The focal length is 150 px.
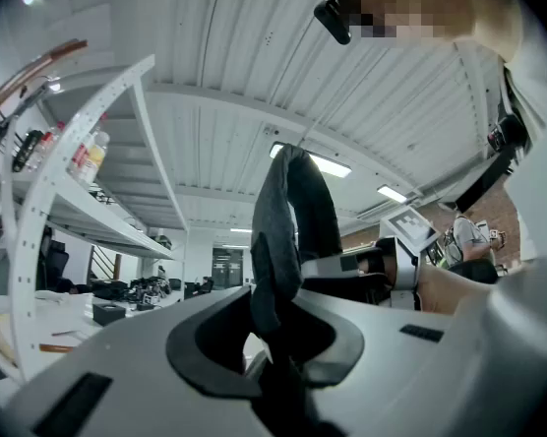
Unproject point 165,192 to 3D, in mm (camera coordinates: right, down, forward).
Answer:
(-787, -194, 923)

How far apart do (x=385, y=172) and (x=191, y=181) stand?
11.162ft

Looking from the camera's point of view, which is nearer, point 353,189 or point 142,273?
point 142,273

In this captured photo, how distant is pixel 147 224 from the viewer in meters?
1.54

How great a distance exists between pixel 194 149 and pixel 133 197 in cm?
109.9

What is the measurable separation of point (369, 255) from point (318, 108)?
1.77 meters

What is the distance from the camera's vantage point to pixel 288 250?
9.2 cm

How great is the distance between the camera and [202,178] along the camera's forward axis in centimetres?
233.8

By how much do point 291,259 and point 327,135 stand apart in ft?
6.14

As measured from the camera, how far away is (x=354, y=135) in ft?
5.58

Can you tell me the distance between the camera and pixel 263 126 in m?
1.54

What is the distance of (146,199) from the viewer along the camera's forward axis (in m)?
0.98

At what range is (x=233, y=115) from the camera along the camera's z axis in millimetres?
1365

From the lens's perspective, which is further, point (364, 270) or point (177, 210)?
point (177, 210)

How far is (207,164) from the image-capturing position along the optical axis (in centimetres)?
204.3

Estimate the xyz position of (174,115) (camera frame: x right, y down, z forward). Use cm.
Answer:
(-103.9, -111.5, 120.2)

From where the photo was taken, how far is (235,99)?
111.4cm

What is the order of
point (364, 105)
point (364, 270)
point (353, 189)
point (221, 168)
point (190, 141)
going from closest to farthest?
point (364, 270) → point (364, 105) → point (190, 141) → point (221, 168) → point (353, 189)

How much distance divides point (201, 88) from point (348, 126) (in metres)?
1.68

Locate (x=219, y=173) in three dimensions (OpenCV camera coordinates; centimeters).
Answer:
(-87.2, -73.9, 227.9)

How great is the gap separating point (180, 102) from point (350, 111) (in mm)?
1751

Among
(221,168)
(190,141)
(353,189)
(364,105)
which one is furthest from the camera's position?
(353,189)
